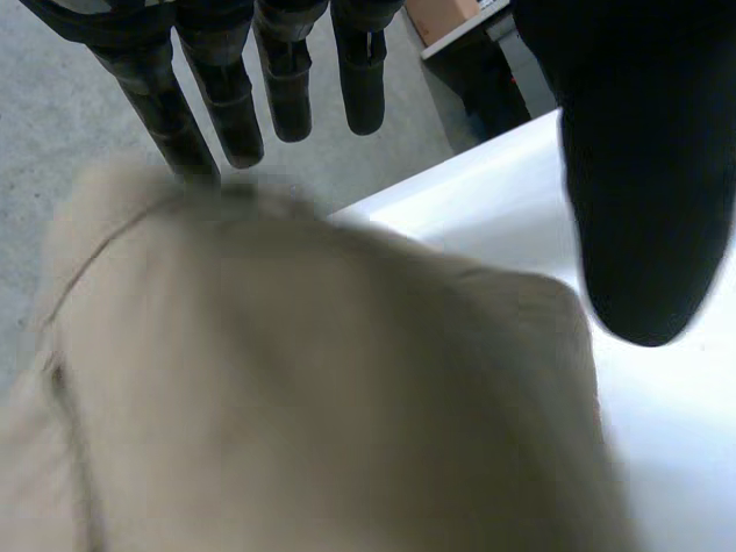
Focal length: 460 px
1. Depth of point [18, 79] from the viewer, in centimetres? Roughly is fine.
roughly 63 cm
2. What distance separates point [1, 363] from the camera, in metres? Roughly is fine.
roughly 0.54 m
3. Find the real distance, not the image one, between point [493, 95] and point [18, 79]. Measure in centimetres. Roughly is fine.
roughly 178 cm
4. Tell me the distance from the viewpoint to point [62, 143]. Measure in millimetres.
roughly 646 mm
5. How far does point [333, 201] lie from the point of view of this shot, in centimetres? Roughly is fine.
roughly 105 cm
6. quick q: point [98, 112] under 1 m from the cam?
yep
